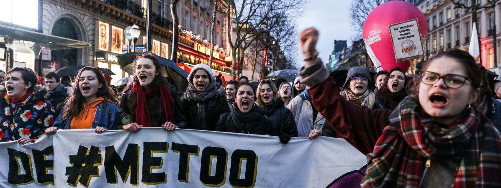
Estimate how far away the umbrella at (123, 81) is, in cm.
807.0
